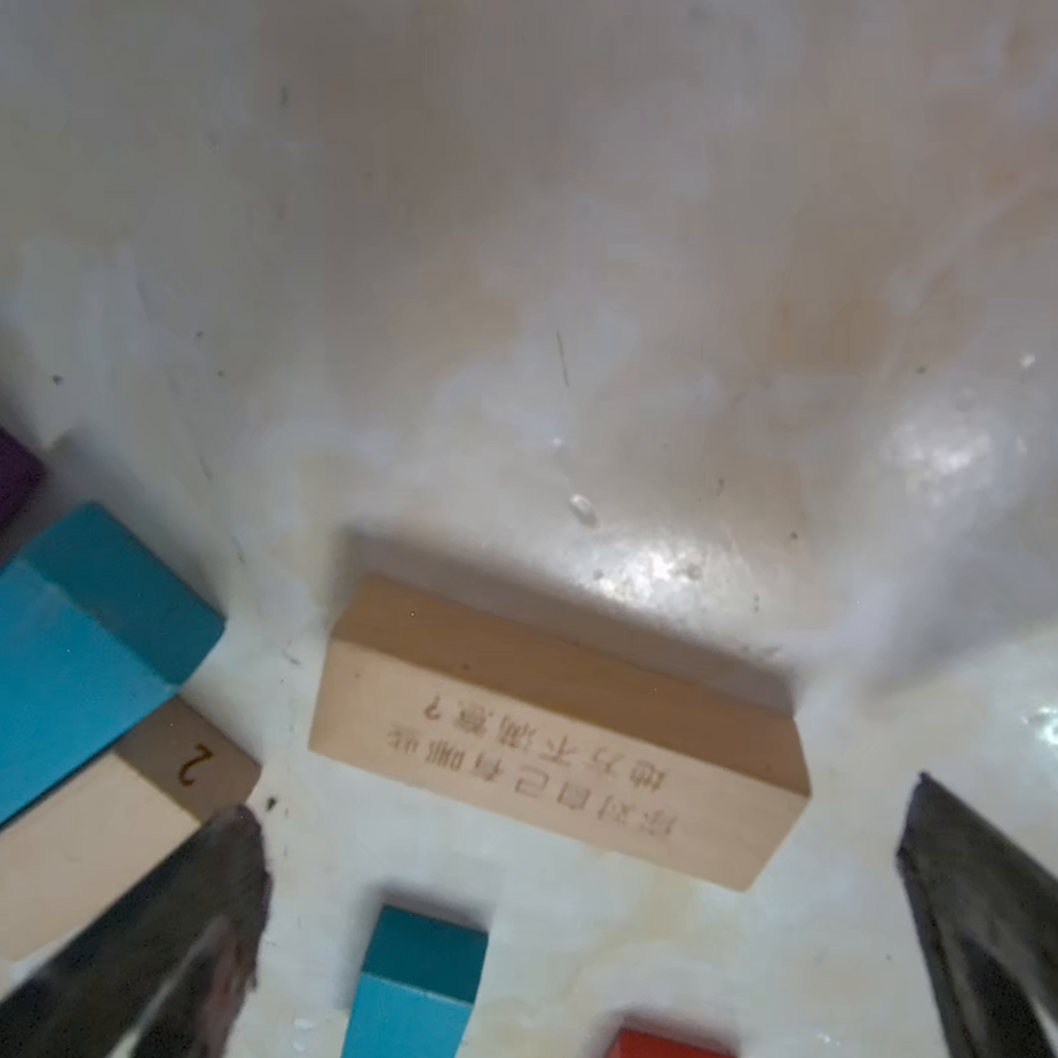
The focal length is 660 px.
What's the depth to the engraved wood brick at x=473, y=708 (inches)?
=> 3.9 inches.
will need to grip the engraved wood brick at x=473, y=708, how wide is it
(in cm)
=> Close to 2.8 centimetres.
